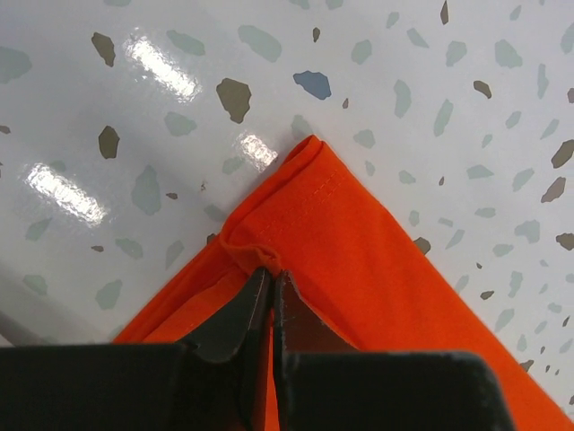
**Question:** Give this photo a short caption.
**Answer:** Dark gripper at a folded bright cloth

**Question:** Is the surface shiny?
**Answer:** Yes, it shows bright reflections of light.

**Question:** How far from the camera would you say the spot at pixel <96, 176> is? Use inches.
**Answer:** 6.0

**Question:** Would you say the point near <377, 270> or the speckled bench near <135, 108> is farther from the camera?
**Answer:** point near <377, 270>

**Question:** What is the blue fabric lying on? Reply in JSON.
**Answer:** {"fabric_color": "orange-red, not blue", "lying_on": "pale speckled surface"}

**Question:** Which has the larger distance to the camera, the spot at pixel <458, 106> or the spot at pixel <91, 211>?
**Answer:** spot at pixel <458, 106>

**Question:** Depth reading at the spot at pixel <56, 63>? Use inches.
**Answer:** 5.5

